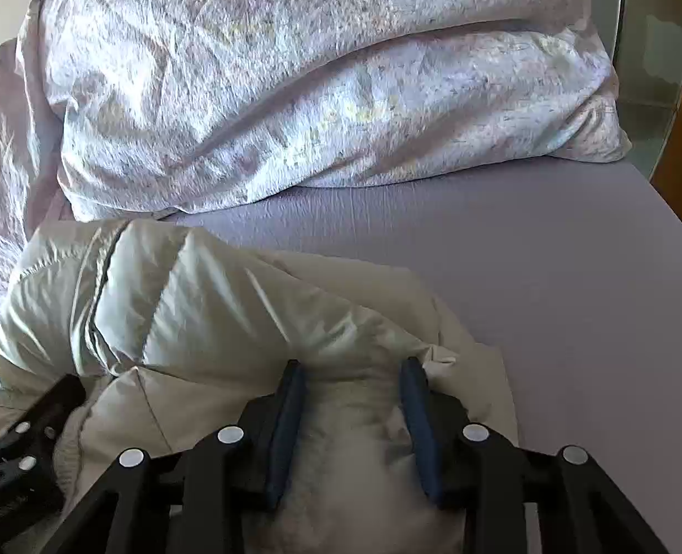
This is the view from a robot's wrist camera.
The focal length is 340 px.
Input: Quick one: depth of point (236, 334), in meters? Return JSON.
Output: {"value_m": 0.104}
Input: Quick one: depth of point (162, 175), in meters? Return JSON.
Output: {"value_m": 0.263}
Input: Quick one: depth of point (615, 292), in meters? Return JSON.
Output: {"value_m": 0.171}
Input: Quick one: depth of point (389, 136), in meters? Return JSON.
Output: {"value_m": 0.224}
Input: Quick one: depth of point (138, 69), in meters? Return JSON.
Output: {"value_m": 0.202}
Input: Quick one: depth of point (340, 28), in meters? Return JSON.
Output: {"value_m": 0.184}
